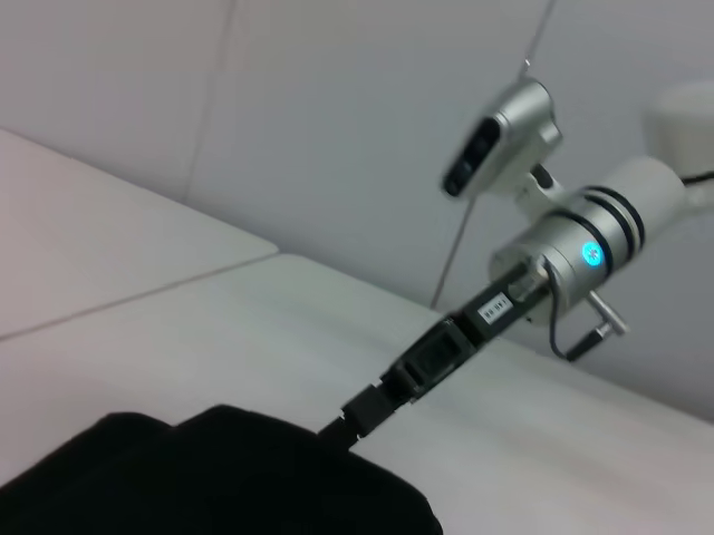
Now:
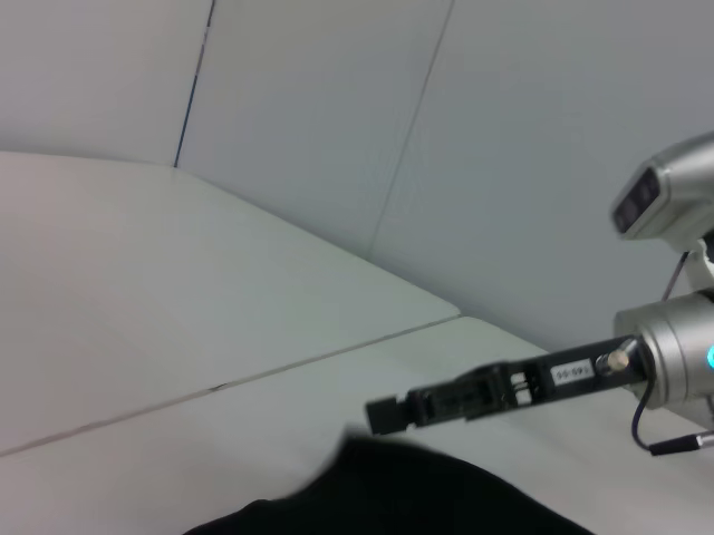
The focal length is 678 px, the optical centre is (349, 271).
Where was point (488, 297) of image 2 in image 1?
[306, 233]
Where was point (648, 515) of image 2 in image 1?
[445, 416]
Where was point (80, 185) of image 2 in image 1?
out of view
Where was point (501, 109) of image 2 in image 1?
[305, 42]
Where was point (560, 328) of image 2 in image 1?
[375, 257]
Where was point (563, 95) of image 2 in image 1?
[363, 27]
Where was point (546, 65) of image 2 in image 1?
out of view
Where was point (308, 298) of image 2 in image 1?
[113, 244]
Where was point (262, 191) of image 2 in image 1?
[61, 135]
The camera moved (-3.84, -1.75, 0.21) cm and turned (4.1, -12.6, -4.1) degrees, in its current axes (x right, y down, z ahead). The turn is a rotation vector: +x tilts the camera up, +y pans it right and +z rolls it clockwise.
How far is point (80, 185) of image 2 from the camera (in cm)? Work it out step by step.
In image 1: out of view, so can't triangulate
Depth by eye ≈ 86.4 cm
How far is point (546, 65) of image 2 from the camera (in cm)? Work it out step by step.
In image 1: out of view, so can't triangulate
Depth by eye ≈ 82.3 cm
